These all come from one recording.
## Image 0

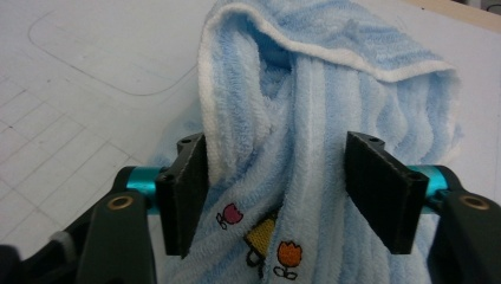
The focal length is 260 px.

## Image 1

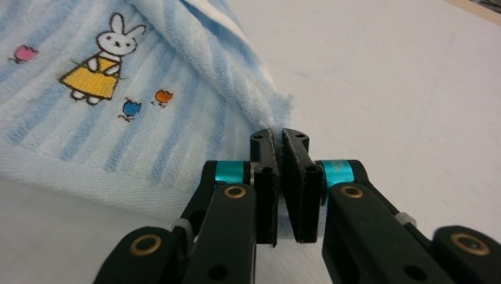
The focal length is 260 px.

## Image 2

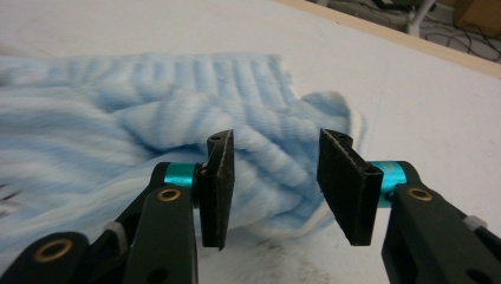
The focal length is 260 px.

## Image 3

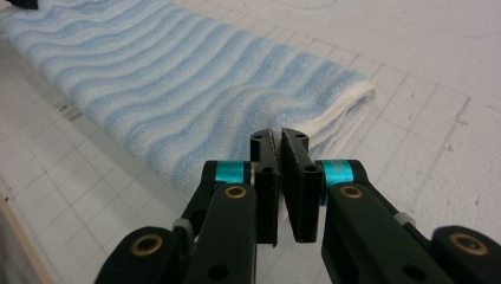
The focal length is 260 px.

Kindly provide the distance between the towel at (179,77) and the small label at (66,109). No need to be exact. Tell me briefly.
Approximately 10 cm.
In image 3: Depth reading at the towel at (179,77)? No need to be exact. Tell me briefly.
About 20 cm.
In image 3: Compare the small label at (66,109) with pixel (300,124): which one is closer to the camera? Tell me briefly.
The nearer one is pixel (300,124).
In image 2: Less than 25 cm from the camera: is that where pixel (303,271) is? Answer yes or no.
Yes.
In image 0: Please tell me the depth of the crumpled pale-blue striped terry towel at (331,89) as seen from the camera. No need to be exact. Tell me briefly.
The depth is 12 cm.
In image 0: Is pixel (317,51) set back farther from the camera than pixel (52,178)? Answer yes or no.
No.
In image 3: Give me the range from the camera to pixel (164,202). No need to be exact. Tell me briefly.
It's about 15 cm away.
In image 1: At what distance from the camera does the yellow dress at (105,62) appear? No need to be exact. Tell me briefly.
16 cm from the camera.
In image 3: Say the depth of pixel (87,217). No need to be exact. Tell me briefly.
Pixel (87,217) sits about 15 cm away.
